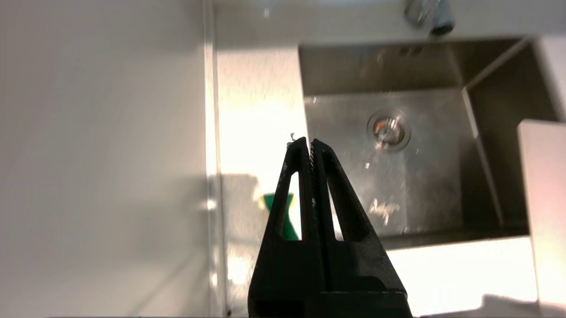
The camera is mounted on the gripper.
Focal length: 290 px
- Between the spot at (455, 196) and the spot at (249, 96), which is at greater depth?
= spot at (455, 196)
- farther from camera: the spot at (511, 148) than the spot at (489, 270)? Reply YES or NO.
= YES
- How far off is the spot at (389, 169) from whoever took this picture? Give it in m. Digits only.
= 0.749
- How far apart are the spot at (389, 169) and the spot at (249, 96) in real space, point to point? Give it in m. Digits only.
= 0.433
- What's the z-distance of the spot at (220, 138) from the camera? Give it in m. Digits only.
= 0.468
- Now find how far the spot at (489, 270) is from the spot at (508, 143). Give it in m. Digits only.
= 0.358
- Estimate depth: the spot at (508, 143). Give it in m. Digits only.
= 0.682
